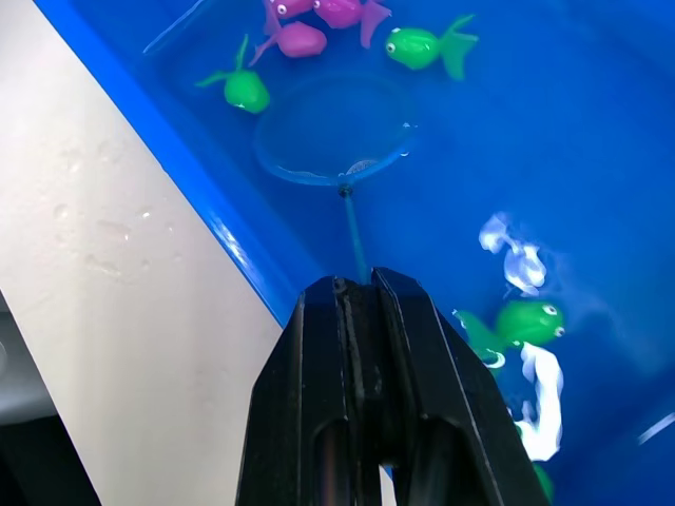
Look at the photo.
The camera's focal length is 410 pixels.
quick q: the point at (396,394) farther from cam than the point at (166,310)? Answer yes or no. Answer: no
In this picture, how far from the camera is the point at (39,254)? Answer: Looks like 24.3 centimetres.
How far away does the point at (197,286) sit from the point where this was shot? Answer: Close to 21.4 centimetres.
